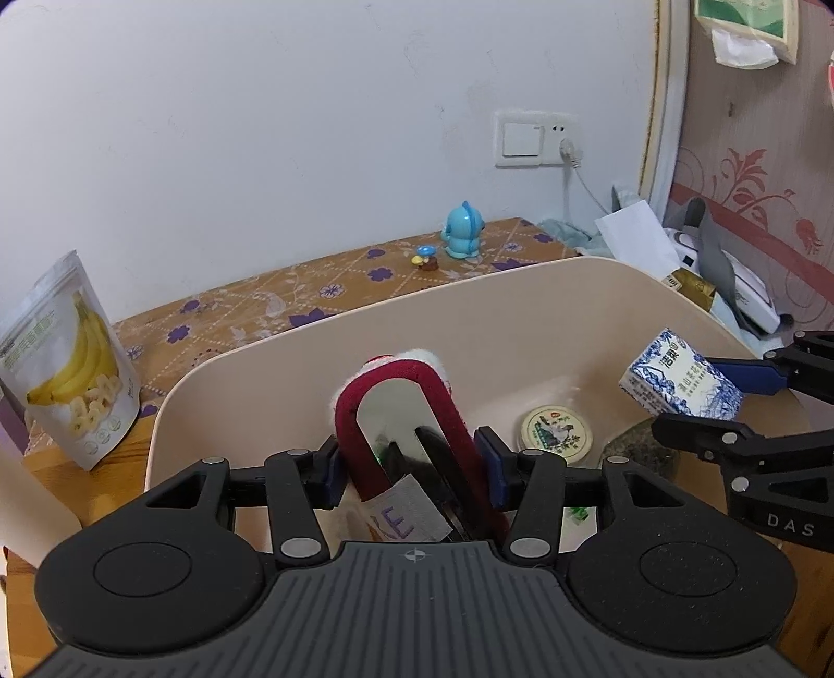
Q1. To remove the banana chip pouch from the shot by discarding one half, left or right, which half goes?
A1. Left.

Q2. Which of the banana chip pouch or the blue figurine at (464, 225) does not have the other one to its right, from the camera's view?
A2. The blue figurine.

